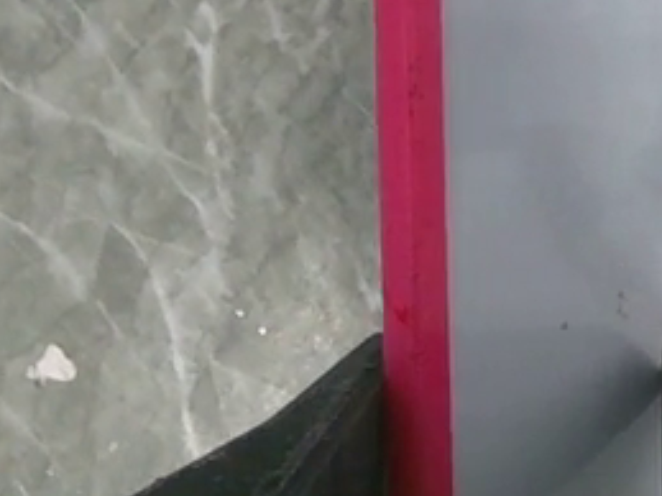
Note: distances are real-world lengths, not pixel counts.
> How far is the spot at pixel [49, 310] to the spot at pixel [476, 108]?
0.215 meters
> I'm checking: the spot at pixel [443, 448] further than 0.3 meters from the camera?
No
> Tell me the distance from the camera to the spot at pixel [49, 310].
0.326 meters
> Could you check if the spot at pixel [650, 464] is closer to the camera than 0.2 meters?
Yes
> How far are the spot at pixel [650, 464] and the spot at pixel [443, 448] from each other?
0.039 meters
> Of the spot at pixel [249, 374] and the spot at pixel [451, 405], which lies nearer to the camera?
The spot at pixel [451, 405]
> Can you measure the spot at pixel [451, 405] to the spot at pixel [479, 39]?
0.045 meters
